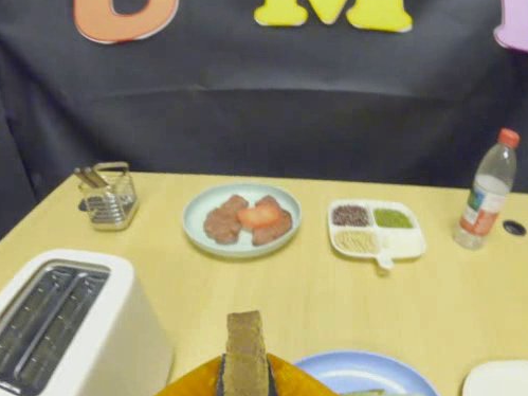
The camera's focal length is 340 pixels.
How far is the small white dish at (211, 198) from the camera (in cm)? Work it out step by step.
Real size ~ 20.3 cm
Opposite edges: (183, 220), (301, 220)
Apparent size = 301 - 183 = 118 px
Depth = focal length * real size / apparent size = 340 * 20.3 / 118 = 58.5 cm
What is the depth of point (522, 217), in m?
0.600
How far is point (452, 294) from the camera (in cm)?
42.4
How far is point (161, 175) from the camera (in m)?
0.799
